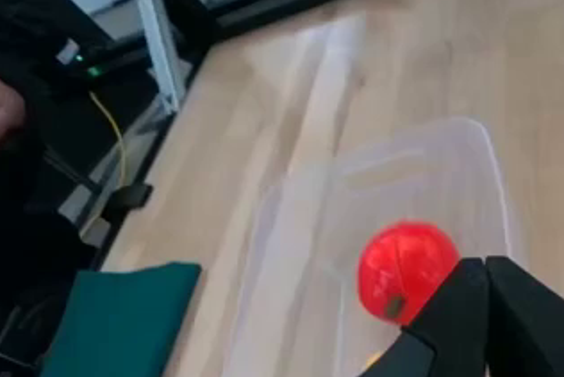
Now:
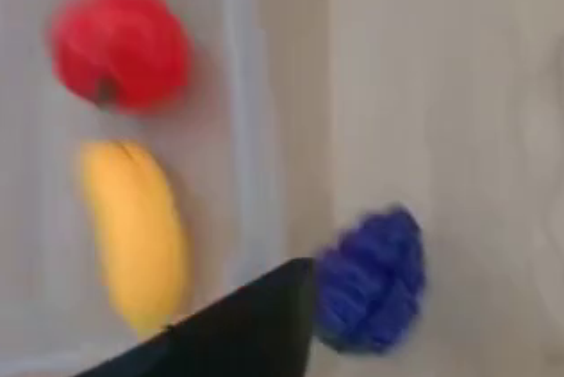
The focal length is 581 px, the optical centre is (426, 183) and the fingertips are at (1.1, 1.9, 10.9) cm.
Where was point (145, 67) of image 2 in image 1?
[428, 283]
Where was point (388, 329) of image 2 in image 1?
out of view
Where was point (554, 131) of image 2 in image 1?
out of view
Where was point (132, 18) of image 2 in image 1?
[421, 244]
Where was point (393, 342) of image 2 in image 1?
out of view
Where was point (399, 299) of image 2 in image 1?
out of view
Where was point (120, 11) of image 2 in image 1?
[412, 239]
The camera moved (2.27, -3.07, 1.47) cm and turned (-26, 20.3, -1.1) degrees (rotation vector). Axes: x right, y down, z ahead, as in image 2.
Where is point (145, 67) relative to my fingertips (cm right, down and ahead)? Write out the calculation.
Same point in image 1: (428, 283)
Lens distortion: small
Corrected for the turn = (428, 283) rotated by (26, -20.3, 1.1) degrees = (207, 6)
Parallax in x = 207 - 145 = 62 px
Pixels from centre = 207 - 426 = -219 px
Depth = (focal length * move right - pixels from centre * move ahead) / parallax = (581 * 2.27 - (-219) * 1.47) / 62 = (1318.87 - (-321.93)) / 62 = 1640.8 / 62 = 26.5 cm
Right of the camera = (x - centre x) * depth / focal length = (145 - 426) * 26.5 / 581 = -12.8 cm
Down from the camera = (y - centre y) * depth / focal length = (67 - 183) * 26.5 / 581 = -5.3 cm
From the fingertips = (right, down, depth) - fingertips = (-12.8, -5.3, 26.5) - (1.1, 1.9, 10.9) = (-13.9, -7.2, 15.6) cm
Between the fingers? no
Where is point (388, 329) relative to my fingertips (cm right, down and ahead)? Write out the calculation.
Same point in image 1: out of view, so can't triangulate
Depth ~ 23.2 cm
Right of the camera = (x - centre x) * depth / focal length = (388 - 426) * 23.2 / 581 = -1.5 cm
Down from the camera = (y - centre y) * depth / focal length = (329 - 183) * 23.2 / 581 = 5.8 cm
From the fingertips = (right, down, depth) - fingertips = (-1.5, 5.8, 23.2) - (1.1, 1.9, 10.9) = (-2.6, 3.9, 12.3) cm
Between the fingers? no
